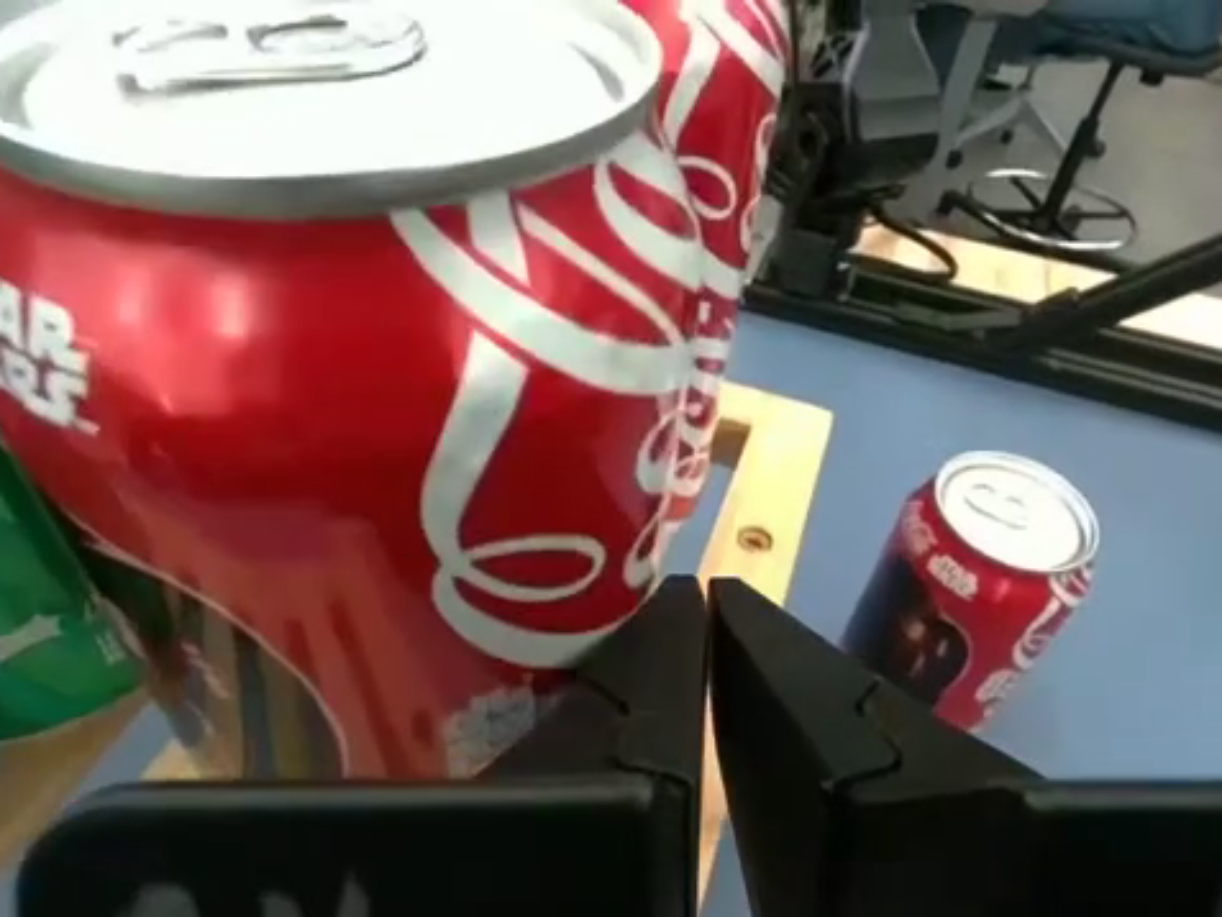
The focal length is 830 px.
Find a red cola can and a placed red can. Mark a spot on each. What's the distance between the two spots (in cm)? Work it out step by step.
Red cola can: at (324, 257), depth ≈ 6.0 cm
Placed red can: at (979, 585), depth ≈ 27.3 cm
Gap in the image plane ≈ 14.9 cm
Depth gap = 27.3 − 6.0 = 21.3 cm
Distance = √(gap in the image plane² + depth gap²) = √(14.9² + 21.3²) = 26.0 cm
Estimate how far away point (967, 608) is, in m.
0.278
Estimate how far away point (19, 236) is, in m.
0.062
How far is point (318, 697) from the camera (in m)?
0.080
